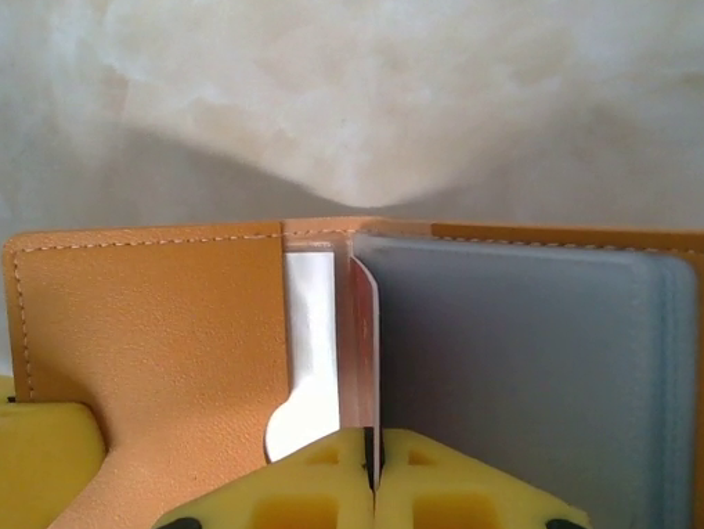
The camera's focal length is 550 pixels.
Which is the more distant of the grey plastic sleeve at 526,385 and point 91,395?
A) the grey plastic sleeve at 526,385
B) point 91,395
B
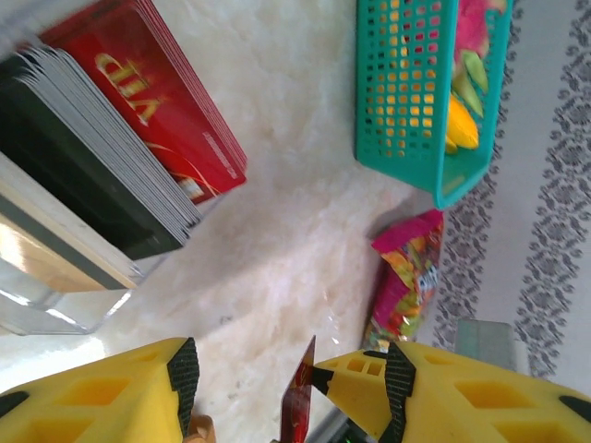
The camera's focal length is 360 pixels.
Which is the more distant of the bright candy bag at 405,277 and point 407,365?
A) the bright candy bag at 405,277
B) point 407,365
A
